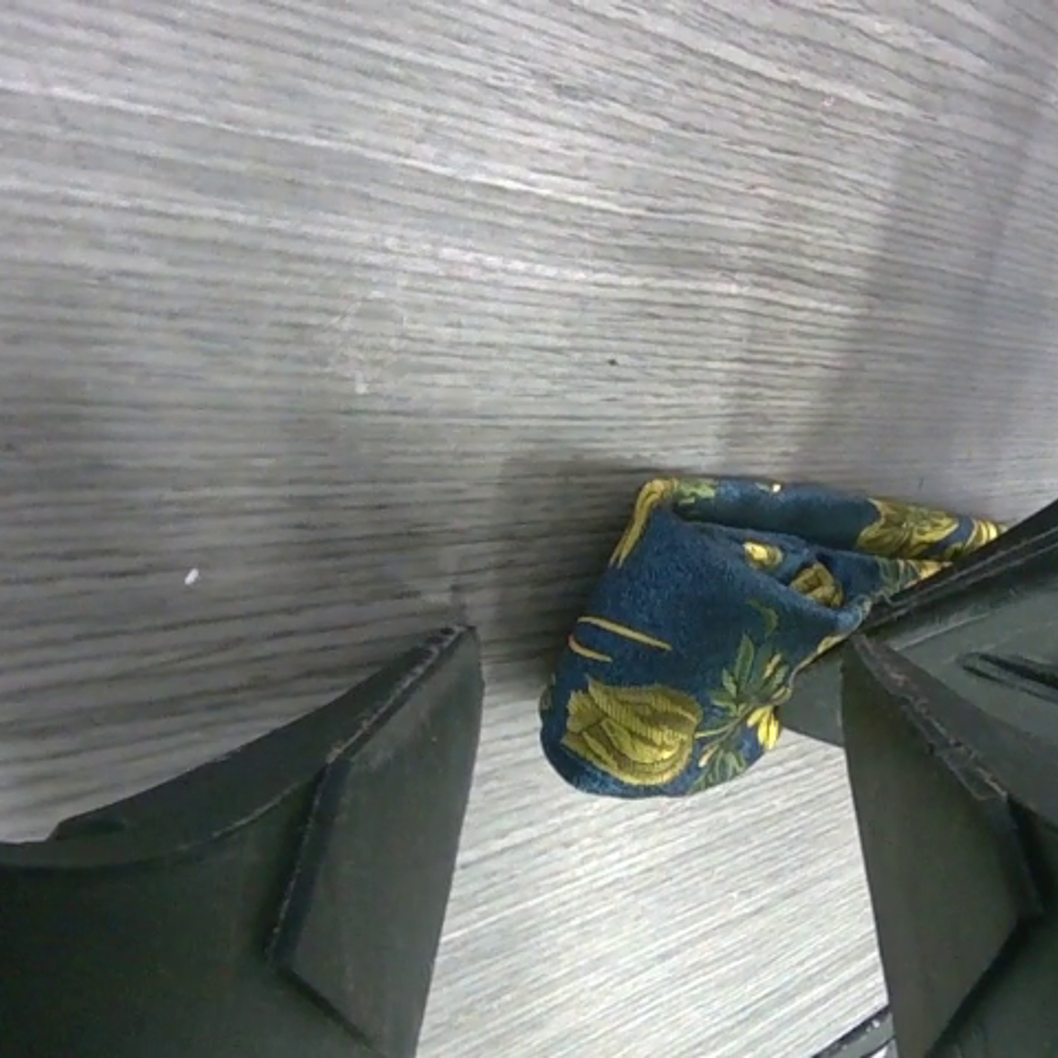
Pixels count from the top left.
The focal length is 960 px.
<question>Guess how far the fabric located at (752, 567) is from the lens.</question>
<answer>6.1 in</answer>
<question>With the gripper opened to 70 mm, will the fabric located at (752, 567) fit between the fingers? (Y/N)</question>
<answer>Y</answer>
